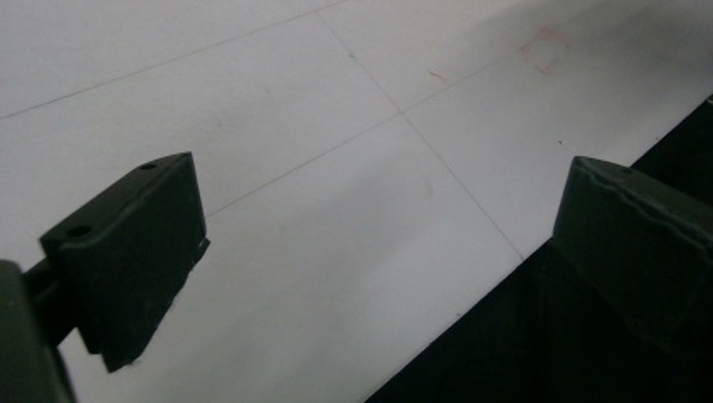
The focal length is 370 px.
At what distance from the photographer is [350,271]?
6.83 inches

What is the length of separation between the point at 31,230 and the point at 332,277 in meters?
0.130

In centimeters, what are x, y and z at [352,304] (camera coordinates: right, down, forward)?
(-0.2, 4.7, 16.7)

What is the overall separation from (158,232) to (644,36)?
38.7 centimetres

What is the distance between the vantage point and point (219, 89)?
7.88 inches

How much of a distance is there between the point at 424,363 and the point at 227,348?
86 millimetres

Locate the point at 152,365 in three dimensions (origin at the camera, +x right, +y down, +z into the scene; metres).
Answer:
(-0.081, 0.064, 0.143)

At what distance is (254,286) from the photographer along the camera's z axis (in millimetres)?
162

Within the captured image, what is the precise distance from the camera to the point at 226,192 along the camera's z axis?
0.177 m

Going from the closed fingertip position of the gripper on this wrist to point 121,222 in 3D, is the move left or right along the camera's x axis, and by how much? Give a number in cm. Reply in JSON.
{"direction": "left", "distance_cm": 4.6}

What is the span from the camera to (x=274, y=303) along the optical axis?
6.34 inches

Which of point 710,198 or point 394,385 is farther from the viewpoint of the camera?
point 710,198

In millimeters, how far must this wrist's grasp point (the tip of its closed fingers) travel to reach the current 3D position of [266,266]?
82

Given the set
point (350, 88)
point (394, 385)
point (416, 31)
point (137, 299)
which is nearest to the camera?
point (137, 299)

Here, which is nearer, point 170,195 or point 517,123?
point 170,195

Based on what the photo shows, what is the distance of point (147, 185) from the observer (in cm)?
7.2

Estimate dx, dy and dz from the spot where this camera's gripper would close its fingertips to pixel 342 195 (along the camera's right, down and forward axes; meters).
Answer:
(-0.012, 0.001, 0.081)

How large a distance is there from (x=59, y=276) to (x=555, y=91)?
0.284m

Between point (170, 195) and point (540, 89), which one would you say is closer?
point (170, 195)

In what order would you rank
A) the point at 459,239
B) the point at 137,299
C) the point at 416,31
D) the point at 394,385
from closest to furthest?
1. the point at 137,299
2. the point at 394,385
3. the point at 459,239
4. the point at 416,31

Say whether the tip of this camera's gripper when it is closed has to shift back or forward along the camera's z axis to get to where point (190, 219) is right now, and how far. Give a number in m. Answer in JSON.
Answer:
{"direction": "back", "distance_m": 0.023}

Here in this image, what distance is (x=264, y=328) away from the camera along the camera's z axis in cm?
15.6

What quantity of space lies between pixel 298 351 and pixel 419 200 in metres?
0.096

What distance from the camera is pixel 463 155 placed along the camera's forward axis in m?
0.215

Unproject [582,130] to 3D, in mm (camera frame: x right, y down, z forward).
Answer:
(151, -48, 243)

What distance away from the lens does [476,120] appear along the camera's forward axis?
228 mm

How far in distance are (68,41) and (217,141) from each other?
10.0cm
